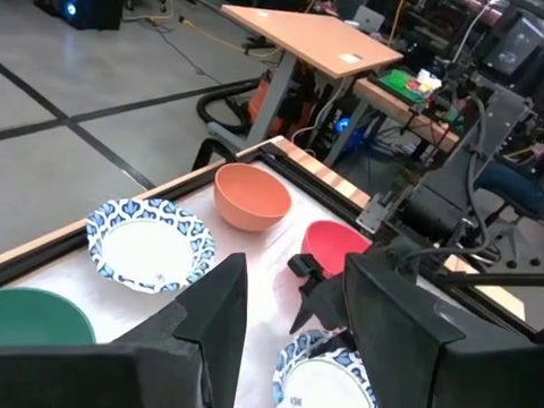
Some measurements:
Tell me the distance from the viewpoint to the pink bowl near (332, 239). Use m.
0.713

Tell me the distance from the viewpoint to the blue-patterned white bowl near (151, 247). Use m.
0.580

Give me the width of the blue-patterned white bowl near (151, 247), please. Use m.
0.184

